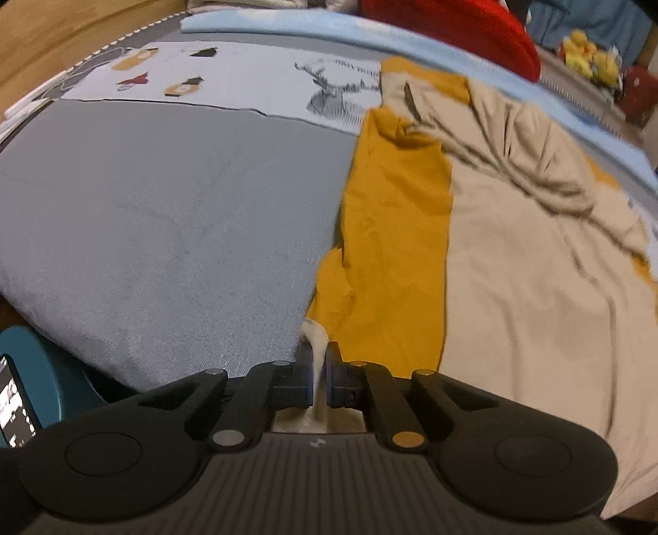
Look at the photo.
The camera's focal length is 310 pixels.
distance from point (x=117, y=146) to the large garment @ (x=514, y=255) ... 470 mm
point-to-point distance point (x=314, y=145)–the grey bed @ (x=173, y=214) ... 173 mm
dist point (x=161, y=353) to point (x=512, y=396) ... 264 mm
depth at the grey bed @ (x=173, y=214) ... 246 mm
